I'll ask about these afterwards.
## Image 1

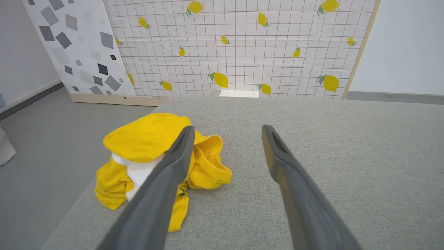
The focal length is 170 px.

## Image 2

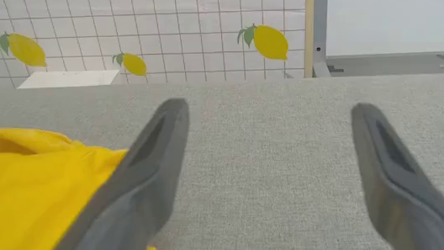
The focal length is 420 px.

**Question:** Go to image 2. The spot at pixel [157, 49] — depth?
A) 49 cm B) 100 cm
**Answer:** B)

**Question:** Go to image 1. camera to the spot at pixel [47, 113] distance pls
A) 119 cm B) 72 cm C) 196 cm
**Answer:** A)

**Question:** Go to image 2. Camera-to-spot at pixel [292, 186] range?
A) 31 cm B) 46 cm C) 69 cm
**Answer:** A)

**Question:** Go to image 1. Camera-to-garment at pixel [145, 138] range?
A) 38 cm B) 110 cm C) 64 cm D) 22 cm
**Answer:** D)

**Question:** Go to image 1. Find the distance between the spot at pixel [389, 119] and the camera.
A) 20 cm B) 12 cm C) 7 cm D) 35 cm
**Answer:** D)

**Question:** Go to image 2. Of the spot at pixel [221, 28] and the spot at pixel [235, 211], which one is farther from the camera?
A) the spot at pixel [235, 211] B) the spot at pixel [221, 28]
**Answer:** B)

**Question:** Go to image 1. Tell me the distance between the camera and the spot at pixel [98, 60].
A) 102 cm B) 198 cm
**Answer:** A)

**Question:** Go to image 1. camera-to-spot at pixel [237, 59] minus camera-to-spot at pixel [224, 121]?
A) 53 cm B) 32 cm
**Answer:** A)

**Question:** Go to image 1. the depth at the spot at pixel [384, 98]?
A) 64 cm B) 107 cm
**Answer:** B)

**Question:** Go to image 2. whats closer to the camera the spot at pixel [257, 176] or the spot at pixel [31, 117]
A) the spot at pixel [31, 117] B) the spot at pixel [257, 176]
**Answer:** B)

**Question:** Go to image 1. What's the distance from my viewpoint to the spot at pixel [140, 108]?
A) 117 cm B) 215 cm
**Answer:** A)

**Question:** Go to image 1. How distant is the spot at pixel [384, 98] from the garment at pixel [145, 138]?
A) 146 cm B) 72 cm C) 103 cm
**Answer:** A)

